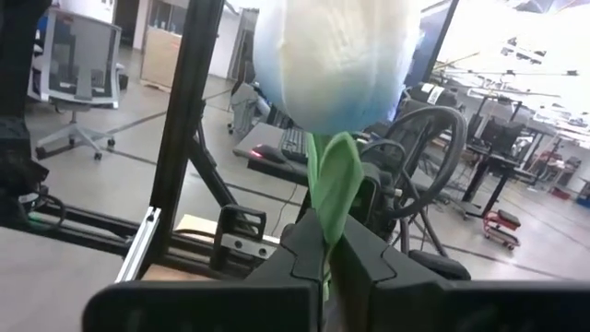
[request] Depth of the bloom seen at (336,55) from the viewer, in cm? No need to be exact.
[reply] Roughly 7 cm.
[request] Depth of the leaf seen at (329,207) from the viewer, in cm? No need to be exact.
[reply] Roughly 9 cm.
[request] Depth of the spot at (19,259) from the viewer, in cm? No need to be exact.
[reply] Roughly 137 cm.
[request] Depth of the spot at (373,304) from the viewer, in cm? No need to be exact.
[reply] Roughly 6 cm.
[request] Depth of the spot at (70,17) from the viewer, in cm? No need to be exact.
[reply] Roughly 216 cm.
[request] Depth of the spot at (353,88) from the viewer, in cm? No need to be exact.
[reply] Roughly 8 cm.
